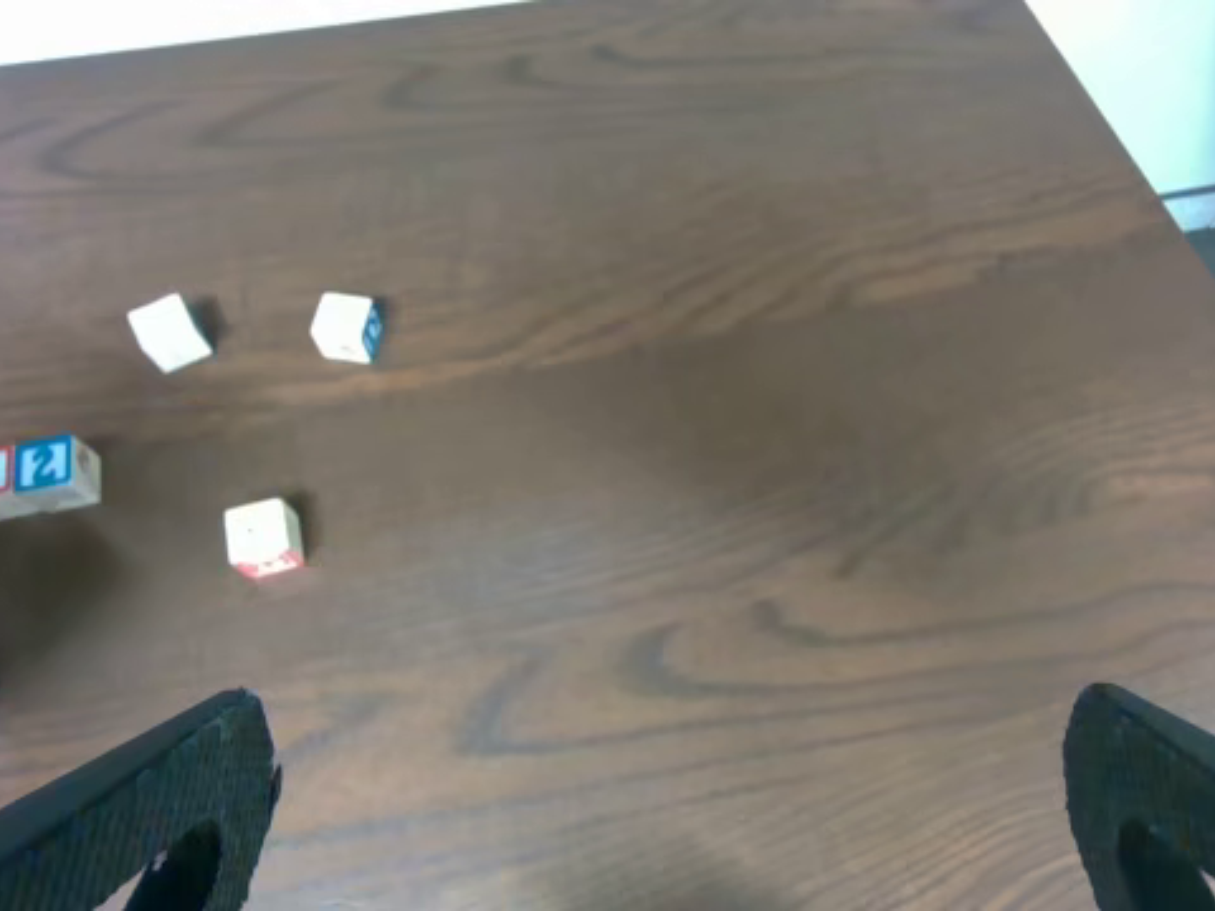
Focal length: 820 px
Planning a pinch grasp: is the cube near (345, 327) narrower than the 3 in finger gap? Answer yes or no.
yes
Give me the direct distance from the block near (170, 340) to the cube near (345, 327). Roughly is fine.
Close to 4 in.
